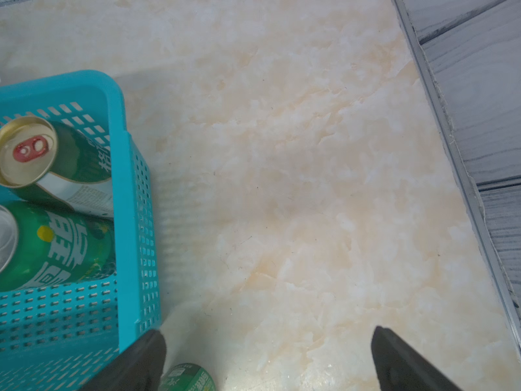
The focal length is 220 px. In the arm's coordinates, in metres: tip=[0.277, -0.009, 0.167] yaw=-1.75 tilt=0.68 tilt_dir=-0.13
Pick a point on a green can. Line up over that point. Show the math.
Green can: at (27, 246)
Going straight down, the gripper lands at: (276, 286)
Error right in the image: about -0.173 m
Error up in the image: about 0.036 m
Image right, in the arm's axes = (cos(yaw), sin(yaw)) = (cos(-1.75), sin(-1.75)) = (-0.178, -0.984)
Image up, in the arm's axes = (-sin(yaw), cos(yaw)) = (0.984, -0.178)
Move = error right * image right + error up * image up = -0.173 * (-0.178, -0.984) + 0.036 * (0.984, -0.178) = (0.066, 0.164) m
New position = tip + move = (0.277, -0.009) + (0.066, 0.164) = (0.343, 0.155) m
Length of the move = sqrt(0.066^2 + 0.164^2) = 0.177 m
Lined up to begin with (within 0.02 m)? 0.177 >= 0.02, so no
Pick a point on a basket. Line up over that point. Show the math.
Basket: at (40, 337)
Going straight down, the gripper lands at: (276, 286)
Error right in the image: about -0.268 m
Error up in the image: about -0.054 m
Image right, in the arm's axes = (cos(yaw), sin(yaw)) = (cos(-1.75), sin(-1.75)) = (-0.178, -0.984)
Image up, in the arm's axes = (-sin(yaw), cos(yaw)) = (0.984, -0.178)
Move = error right * image right + error up * image up = -0.268 * (-0.178, -0.984) + (-0.054) * (0.984, -0.178) = (-0.005, 0.273) m
New position = tip + move = (0.277, -0.009) + (-0.005, 0.273) = (0.272, 0.264) m
Length of the move = sqrt((-0.005)^2 + 0.273^2) = 0.273 m
Lined up to begin with (within 0.02 m)? 0.273 >= 0.02, so no
